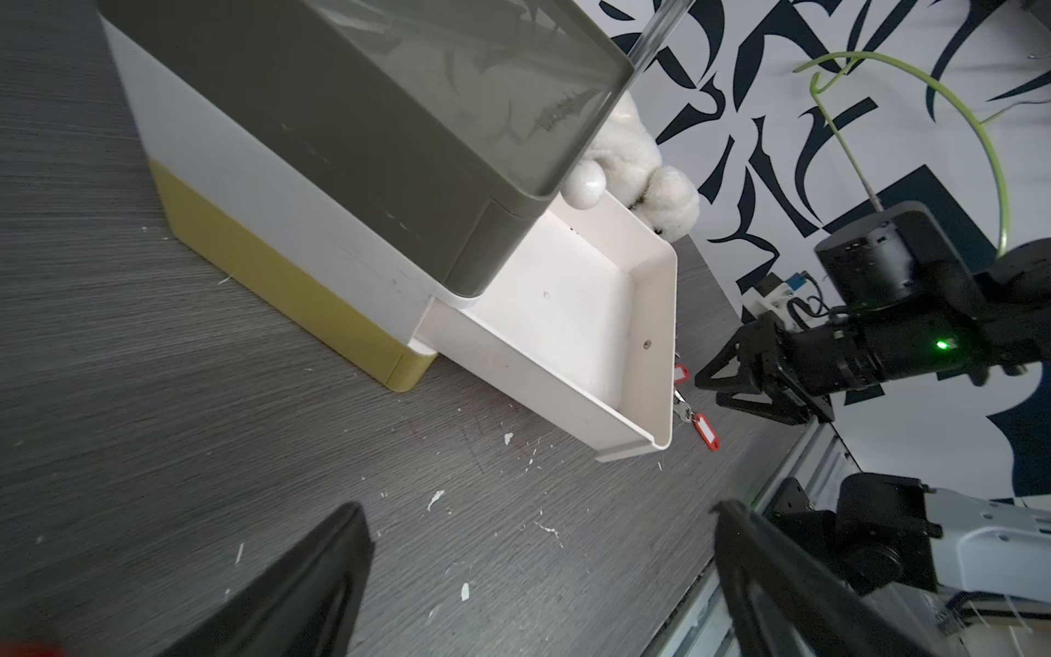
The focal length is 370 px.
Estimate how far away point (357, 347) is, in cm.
25.8
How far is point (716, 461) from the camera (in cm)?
45.8
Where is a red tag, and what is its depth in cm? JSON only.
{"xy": [702, 425], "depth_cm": 46.2}
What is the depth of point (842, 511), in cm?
36.5
